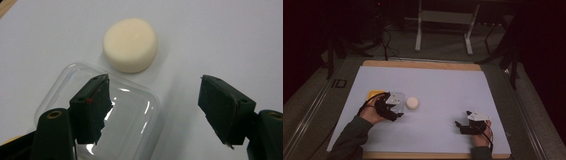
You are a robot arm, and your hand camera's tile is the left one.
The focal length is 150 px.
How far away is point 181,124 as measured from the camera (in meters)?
0.16

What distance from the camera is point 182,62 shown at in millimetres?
186

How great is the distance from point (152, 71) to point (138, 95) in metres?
0.04

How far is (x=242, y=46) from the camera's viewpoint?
181 millimetres

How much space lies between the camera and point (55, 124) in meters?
0.06

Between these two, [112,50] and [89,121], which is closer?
[89,121]

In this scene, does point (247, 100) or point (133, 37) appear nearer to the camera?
point (247, 100)

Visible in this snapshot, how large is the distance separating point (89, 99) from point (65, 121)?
0.01 meters

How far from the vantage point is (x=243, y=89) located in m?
0.16

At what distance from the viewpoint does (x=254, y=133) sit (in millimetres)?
65

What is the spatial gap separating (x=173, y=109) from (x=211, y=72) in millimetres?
64

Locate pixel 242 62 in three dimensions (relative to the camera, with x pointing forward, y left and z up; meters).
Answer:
(0.173, -0.122, 0.022)

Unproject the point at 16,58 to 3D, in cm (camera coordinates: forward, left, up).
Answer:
(23.5, 20.4, 3.6)

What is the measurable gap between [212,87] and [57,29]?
259 millimetres

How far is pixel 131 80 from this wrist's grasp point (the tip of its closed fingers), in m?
0.08

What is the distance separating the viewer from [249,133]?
6.9 cm

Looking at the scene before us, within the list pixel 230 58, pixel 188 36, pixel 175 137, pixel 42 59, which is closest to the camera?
pixel 175 137

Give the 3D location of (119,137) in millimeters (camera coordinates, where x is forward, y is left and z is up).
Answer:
(164, 25, -65)

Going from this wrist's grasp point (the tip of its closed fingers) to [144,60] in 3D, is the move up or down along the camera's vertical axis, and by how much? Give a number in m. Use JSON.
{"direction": "up", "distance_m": 0.030}

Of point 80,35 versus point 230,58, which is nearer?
point 230,58

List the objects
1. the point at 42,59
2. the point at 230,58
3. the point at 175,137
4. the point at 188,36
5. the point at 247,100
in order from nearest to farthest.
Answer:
1. the point at 247,100
2. the point at 175,137
3. the point at 230,58
4. the point at 188,36
5. the point at 42,59

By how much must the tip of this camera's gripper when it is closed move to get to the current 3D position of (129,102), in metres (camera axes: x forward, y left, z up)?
(0.063, 0.024, -0.020)

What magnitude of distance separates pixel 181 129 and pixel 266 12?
193 mm

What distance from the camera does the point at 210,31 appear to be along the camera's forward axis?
0.642ft

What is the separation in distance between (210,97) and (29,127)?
0.715 feet

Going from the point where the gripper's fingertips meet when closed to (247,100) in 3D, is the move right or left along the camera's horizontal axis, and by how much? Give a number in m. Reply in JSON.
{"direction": "right", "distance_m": 0.041}

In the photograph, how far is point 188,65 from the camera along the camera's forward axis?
0.18m
